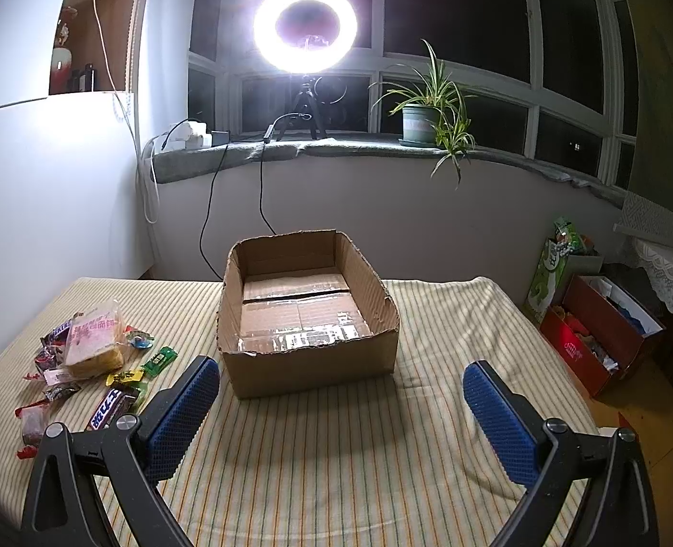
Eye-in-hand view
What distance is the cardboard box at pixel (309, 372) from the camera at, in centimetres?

around 25.2 centimetres

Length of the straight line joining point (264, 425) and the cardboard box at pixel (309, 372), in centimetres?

around 6.5 centimetres

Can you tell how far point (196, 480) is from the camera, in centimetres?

around 17.4 centimetres

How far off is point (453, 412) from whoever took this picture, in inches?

around 9.5 inches

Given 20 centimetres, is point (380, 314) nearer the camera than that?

no

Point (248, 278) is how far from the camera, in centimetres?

around 45.4 centimetres

